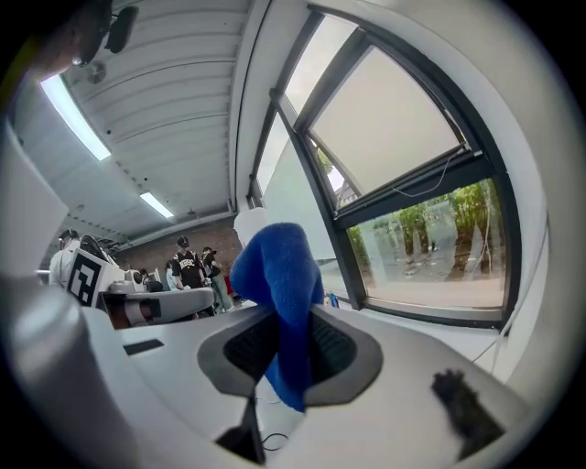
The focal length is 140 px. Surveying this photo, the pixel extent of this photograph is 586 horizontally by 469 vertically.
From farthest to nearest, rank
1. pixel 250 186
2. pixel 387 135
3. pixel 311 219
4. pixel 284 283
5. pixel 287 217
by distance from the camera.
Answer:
pixel 250 186
pixel 287 217
pixel 311 219
pixel 387 135
pixel 284 283

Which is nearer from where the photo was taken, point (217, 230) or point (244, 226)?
point (244, 226)

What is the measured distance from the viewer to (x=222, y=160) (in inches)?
85.79

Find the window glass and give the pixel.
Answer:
(430, 247)

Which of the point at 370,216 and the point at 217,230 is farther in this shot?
the point at 217,230

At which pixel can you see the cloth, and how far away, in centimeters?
[279,275], 9.0 centimeters

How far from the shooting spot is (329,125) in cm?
87.4

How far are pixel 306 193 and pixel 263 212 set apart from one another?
50.9 centimetres

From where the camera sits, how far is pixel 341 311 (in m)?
0.078

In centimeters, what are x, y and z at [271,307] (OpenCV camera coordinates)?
(-1.6, 4.9, 8.7)

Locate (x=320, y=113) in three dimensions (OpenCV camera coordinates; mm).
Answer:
(179, -885, 808)

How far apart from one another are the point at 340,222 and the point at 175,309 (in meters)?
0.904

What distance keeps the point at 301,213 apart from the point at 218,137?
1769 mm

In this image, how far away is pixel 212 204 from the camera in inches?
136.88

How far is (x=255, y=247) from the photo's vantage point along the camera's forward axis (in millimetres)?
102

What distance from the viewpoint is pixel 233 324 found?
0.210ft

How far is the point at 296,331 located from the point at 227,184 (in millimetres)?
3497

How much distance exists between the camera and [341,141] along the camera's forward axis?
2.826 ft

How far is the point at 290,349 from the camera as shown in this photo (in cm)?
7.9
